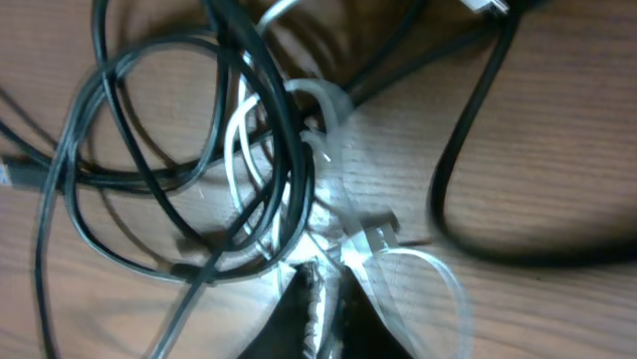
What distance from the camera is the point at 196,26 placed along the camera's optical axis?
13.1 centimetres

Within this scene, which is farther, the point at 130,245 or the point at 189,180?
the point at 130,245

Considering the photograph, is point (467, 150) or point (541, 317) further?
point (541, 317)

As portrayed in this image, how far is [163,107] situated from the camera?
147 mm

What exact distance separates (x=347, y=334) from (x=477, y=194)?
107 mm

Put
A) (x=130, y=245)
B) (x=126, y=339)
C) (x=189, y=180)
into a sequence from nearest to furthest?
(x=189, y=180)
(x=130, y=245)
(x=126, y=339)

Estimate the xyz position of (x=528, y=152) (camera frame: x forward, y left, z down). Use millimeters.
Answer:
(133, -86, -11)

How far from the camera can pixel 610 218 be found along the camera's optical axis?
5.49 inches

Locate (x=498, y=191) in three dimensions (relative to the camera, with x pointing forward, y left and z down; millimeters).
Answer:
(142, -78, 5)

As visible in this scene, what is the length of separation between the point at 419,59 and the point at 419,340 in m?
0.147

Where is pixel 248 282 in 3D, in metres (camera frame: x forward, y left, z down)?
(0.180, 0.039, 0.057)

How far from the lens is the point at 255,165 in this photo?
0.493 ft

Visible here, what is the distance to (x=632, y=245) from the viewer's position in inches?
5.63

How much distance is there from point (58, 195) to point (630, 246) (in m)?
0.280

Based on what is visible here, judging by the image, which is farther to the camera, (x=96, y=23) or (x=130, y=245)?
(x=130, y=245)

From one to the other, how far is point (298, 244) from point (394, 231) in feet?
0.152

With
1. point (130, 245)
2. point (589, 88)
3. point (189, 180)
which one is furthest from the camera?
point (130, 245)

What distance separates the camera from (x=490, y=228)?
14.9cm

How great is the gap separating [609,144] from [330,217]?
117 mm

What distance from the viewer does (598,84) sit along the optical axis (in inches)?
4.75

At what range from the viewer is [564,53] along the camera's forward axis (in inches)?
4.66

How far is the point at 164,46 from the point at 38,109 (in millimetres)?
76

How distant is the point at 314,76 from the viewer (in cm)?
13.3
